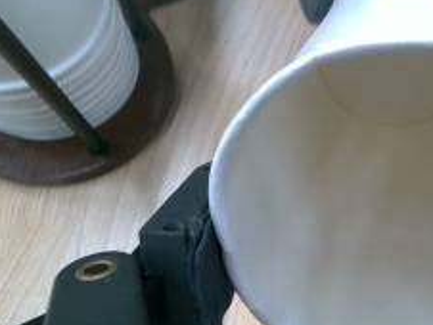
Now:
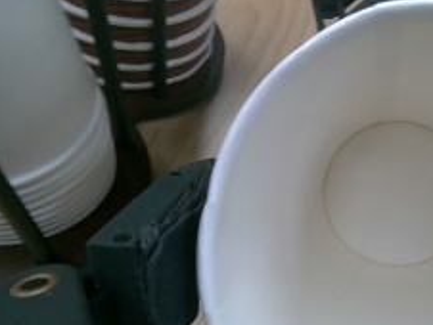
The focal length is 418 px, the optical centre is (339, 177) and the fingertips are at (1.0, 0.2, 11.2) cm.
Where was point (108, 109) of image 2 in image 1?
out of view
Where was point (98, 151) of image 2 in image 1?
[118, 38]
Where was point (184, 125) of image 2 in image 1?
[195, 7]
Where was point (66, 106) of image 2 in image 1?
out of view
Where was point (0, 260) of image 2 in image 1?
[60, 152]
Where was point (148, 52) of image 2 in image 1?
out of view
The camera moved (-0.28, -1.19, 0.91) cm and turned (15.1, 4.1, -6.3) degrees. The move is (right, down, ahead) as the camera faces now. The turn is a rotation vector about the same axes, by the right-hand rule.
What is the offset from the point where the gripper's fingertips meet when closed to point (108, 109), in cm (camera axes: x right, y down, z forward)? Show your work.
Same point in image 1: out of view, so can't triangulate
Depth by eye ≈ 18.3 cm
Right of the camera = (x - centre x) * depth / focal length = (108 - 339) * 18.3 / 418 = -10.1 cm
Down from the camera = (y - centre y) * depth / focal length = (109 - 177) * 18.3 / 418 = -3.0 cm
Offset = (right, down, depth) - fingertips = (-10.1, -3.0, 18.3) - (1.0, 0.2, 11.2) = (-11.1, -3.2, 7.1) cm
Between the fingers? no
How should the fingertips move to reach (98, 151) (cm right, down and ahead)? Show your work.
Same point in image 1: (118, 38)
Lens distortion: small, but there's too little parallax to triangulate reliably
Depth by eye ≈ 17.2 cm
Right of the camera = (x - centre x) * depth / focal length = (98 - 339) * 17.2 / 418 = -9.9 cm
Down from the camera = (y - centre y) * depth / focal length = (151 - 177) * 17.2 / 418 = -1.1 cm
Offset = (right, down, depth) - fingertips = (-9.9, -1.1, 17.2) - (1.0, 0.2, 11.2) = (-10.9, -1.3, 6.0) cm
Between the fingers? no
